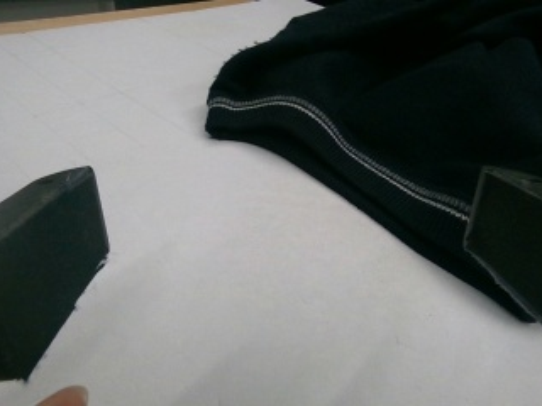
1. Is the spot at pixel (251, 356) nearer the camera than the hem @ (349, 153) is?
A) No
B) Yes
B
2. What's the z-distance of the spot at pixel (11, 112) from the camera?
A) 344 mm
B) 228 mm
B
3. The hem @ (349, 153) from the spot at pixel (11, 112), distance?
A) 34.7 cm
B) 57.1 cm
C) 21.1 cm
C
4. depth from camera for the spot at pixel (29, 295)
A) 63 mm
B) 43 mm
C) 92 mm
A
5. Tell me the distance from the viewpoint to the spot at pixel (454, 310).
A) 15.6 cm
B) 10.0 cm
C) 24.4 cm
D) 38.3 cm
A
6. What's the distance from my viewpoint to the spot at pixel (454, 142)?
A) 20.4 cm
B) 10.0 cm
A
